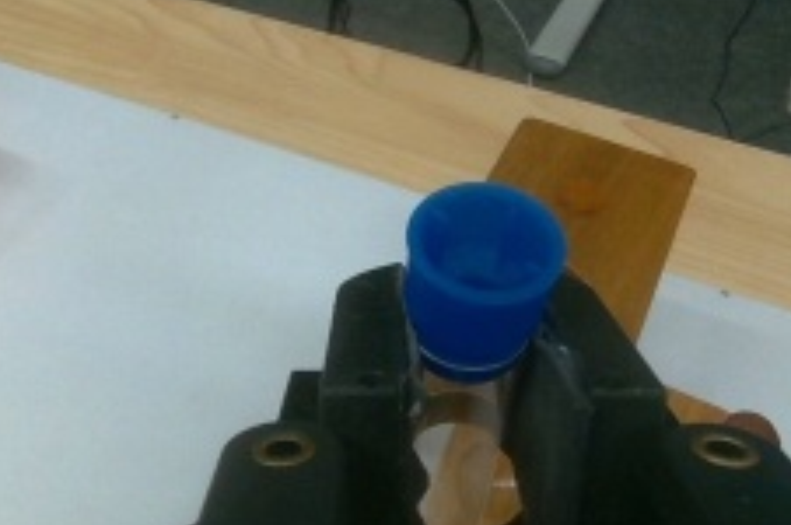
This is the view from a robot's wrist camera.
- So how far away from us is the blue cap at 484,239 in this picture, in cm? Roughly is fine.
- Its depth is about 7 centimeters.
